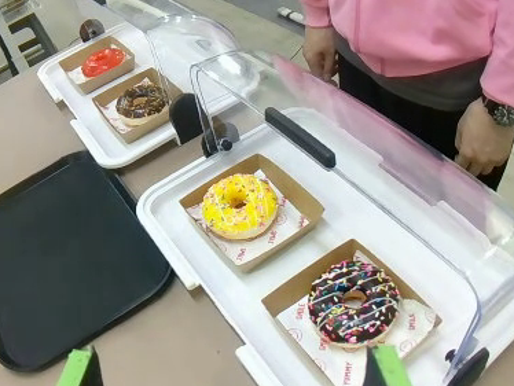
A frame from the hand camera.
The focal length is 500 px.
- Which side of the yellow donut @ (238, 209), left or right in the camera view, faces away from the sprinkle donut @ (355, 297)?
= left
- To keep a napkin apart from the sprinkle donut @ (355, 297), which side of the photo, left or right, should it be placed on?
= left
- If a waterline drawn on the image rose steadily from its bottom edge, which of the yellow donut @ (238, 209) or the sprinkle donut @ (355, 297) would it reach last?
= the yellow donut
